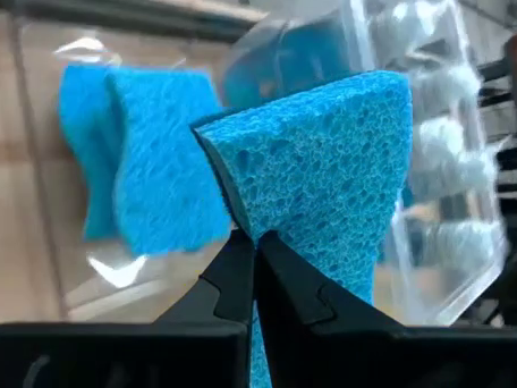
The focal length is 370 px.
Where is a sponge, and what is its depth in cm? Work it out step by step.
Pixel: (170, 211)
Opposite edges: (165, 70), (174, 249)
Span in pixels = sqrt((174 - 165)**2 + (249 - 70)**2) = 179 px
Physical span ~ 10.9 cm
Distance from the camera = focal length * physical span / span in pixels = 370 * 10.9 / 179 = 22.5 cm
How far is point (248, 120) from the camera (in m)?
0.10
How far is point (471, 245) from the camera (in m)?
0.25
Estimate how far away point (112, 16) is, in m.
0.27
